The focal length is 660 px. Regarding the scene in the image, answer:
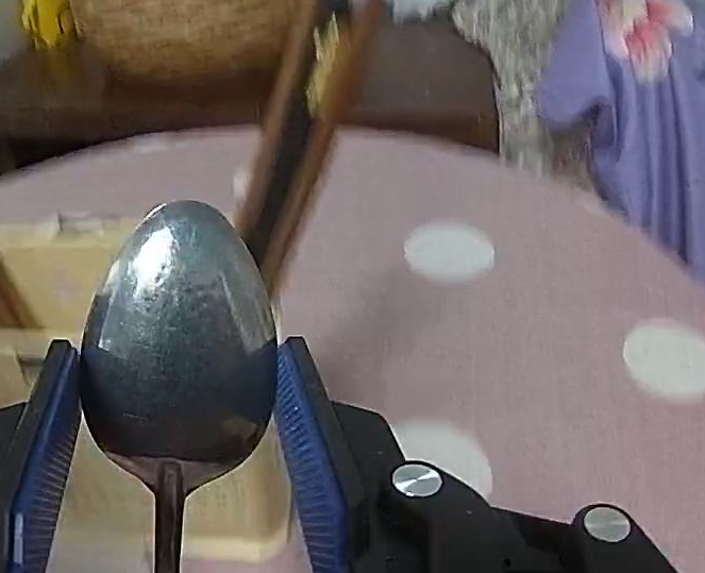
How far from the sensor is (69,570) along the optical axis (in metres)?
0.292

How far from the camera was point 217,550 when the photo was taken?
0.999ft

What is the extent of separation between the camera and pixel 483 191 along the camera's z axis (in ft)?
1.850

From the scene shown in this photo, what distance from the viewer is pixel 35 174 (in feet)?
2.031

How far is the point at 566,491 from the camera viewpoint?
333 mm

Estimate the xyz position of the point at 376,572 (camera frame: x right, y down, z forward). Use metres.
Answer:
(0.005, 0.036, 0.077)

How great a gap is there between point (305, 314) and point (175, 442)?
13.16 inches

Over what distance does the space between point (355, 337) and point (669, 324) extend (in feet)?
0.734

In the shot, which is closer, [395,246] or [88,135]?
[395,246]

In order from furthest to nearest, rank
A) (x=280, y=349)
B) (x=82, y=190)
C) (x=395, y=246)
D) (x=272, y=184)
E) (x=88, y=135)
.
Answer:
(x=88, y=135)
(x=82, y=190)
(x=395, y=246)
(x=272, y=184)
(x=280, y=349)

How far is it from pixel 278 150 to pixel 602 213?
14.84 inches

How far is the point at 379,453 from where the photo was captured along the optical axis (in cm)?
9.8

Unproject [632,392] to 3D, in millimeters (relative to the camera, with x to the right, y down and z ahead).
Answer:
(178, 70, 382)

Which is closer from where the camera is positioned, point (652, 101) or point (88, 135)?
point (652, 101)

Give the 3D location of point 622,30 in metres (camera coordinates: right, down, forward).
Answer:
(0.300, -0.250, 0.615)

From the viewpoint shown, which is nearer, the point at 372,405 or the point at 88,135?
the point at 372,405

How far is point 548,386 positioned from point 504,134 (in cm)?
38.5

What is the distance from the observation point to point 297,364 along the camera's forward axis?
119 mm

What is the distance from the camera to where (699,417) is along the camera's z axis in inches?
14.23

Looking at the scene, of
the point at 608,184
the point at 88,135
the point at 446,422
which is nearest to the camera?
the point at 446,422

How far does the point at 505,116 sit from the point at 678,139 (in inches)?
7.89

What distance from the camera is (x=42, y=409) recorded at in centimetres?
9.3

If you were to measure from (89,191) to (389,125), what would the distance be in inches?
12.88
